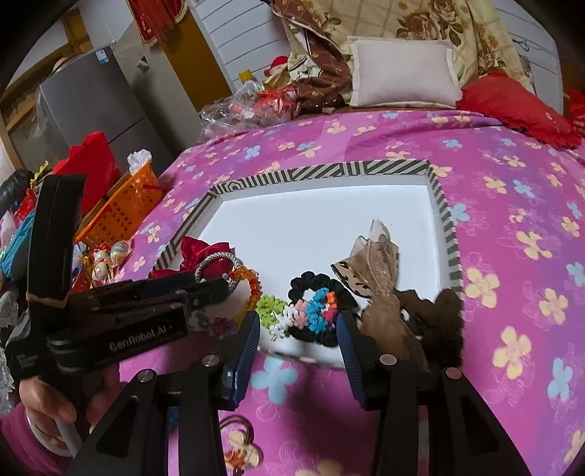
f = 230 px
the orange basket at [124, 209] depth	45.7 cm
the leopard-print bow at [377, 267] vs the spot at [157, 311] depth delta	5.6 cm
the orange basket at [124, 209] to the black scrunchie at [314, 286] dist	55.6 cm
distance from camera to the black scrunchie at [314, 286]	18.9 cm
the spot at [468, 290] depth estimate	14.6 cm
